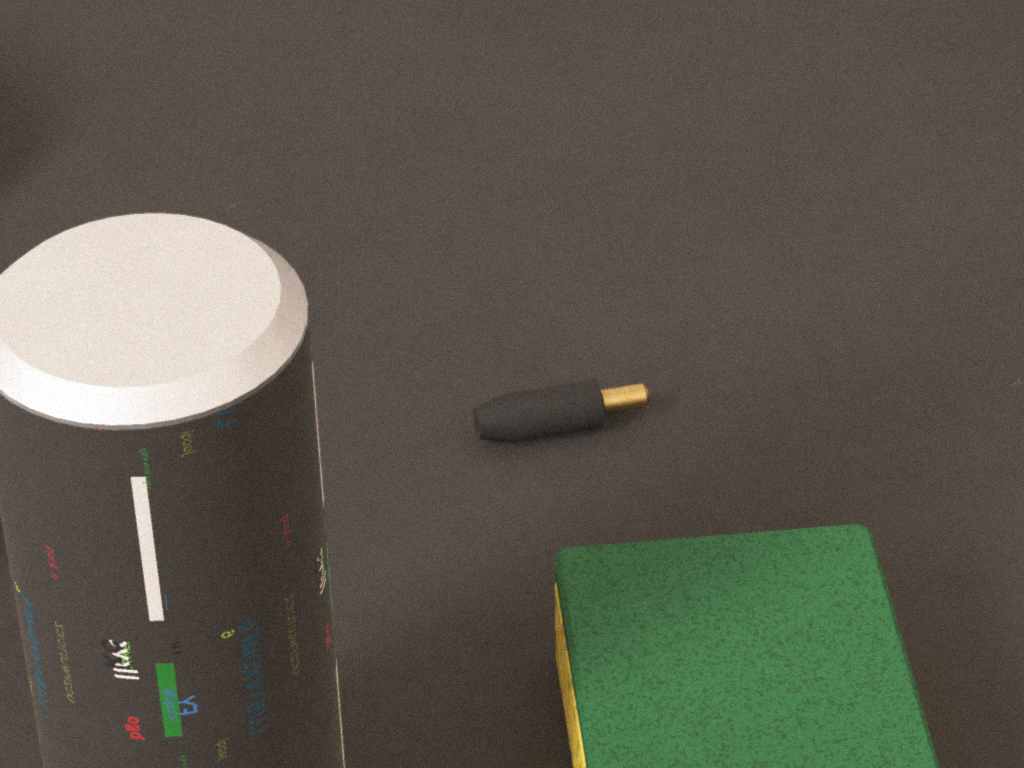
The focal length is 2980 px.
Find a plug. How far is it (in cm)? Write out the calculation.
Pixel: (554, 410)
Edges: (474, 423), (648, 395)
Apparent size = sqrt((648 - 474)^2 + (423 - 395)^2) = 176 px
True size ≈ 3.9 cm
Distance = focal length * true size / apparent size = 2980 * 3.9 / 176 = 66.0 cm
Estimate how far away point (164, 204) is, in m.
0.72
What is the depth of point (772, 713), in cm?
54.1
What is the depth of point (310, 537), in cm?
48.8
